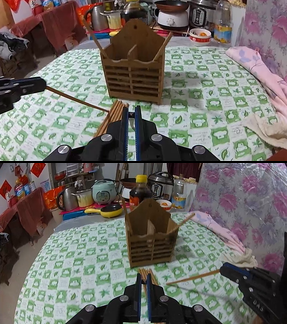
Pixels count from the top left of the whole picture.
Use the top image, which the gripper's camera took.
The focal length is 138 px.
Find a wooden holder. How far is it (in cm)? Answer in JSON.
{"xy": [135, 76], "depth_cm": 32.0}
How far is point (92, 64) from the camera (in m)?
0.57
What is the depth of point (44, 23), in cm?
140.2
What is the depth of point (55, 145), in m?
0.24
